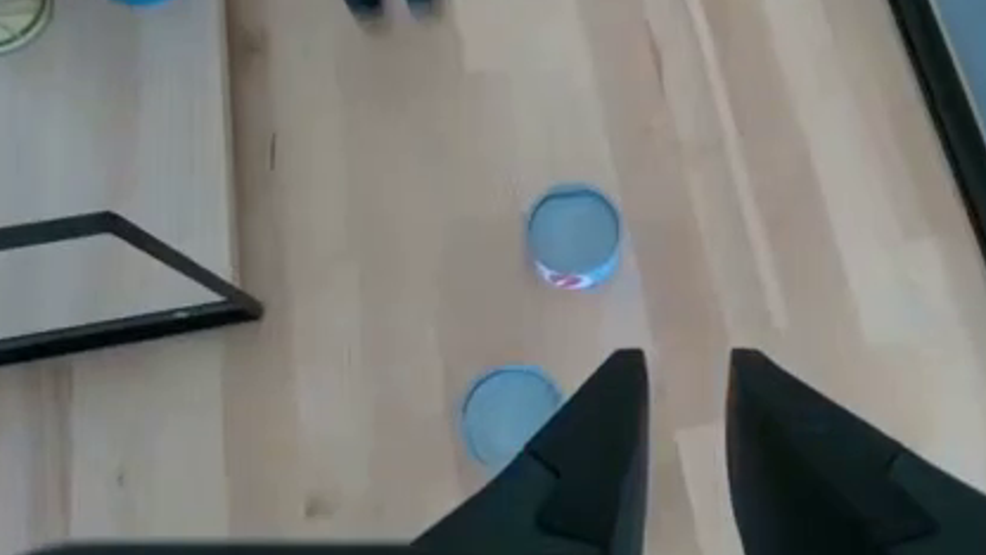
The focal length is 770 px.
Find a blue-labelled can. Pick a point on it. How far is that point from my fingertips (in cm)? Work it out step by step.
Where the fingertips would meet: at (674, 387), depth ≈ 10.9 cm
Blue-labelled can: at (577, 214), depth ≈ 51.8 cm
Forward = object depth - fingertip depth = 51.8 - 10.9 = 40.9 cm
Right of the fingertips ≈ -2.6 cm
Down from the fingertips ≈ -4.7 cm
Distance = sqrt(forward^2 + right^2 + down^2) = sqrt(40.9^2 + (-2.6)^2 + (-4.7)^2) = 41.3 cm
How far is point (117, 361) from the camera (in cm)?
50.1
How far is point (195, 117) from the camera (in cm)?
51.0
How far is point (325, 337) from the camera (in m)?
0.511
